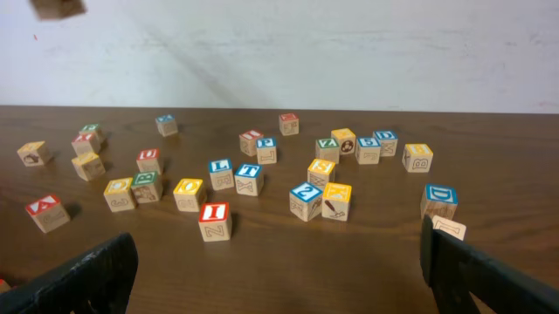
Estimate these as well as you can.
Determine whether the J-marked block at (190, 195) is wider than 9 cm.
no
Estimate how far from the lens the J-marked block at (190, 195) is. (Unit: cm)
roughly 34.1 cm
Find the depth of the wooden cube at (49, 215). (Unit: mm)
roughly 332 mm
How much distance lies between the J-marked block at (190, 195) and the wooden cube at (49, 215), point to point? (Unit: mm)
roughly 167 mm
